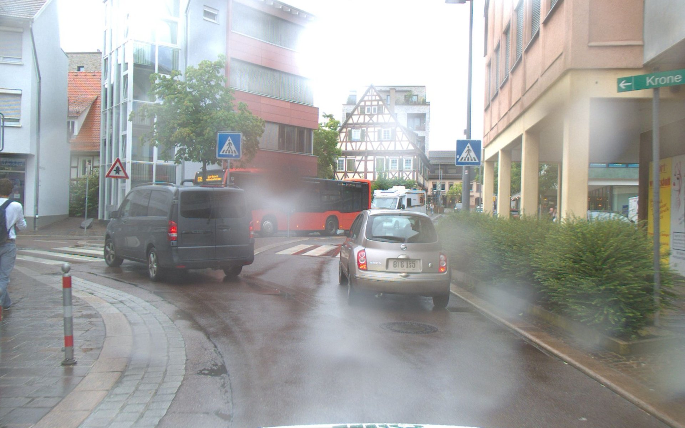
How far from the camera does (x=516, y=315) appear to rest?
28.3 feet

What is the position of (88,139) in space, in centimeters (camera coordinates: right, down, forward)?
(-1816, -471, 4024)

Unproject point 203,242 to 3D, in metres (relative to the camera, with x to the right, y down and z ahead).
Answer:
(-2.77, 0.58, 11.02)

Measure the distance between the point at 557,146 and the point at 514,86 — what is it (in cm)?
231

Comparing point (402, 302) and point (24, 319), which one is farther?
point (402, 302)

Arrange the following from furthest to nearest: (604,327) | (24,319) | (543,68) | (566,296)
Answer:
(543,68)
(566,296)
(604,327)
(24,319)

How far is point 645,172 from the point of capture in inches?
522

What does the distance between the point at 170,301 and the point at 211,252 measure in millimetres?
1627

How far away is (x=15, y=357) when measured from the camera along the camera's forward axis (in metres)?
3.92

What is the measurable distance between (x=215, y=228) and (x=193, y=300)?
4.43 feet

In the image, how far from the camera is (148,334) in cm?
627

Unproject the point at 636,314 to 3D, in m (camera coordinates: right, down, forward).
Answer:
(3.08, 1.06, 6.14)

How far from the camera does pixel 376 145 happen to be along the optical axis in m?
59.9

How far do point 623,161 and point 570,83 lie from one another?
12.7 m

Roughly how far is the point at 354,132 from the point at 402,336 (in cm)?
5308

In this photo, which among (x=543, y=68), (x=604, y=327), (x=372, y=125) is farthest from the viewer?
(x=372, y=125)

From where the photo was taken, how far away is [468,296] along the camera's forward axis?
1034 centimetres

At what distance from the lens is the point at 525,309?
344 inches

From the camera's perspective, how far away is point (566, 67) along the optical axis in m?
9.75

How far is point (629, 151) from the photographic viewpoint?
17567 mm

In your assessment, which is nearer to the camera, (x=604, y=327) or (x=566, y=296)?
(x=604, y=327)

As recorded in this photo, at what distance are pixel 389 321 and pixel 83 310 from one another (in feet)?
14.7

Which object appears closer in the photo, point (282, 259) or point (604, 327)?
point (604, 327)
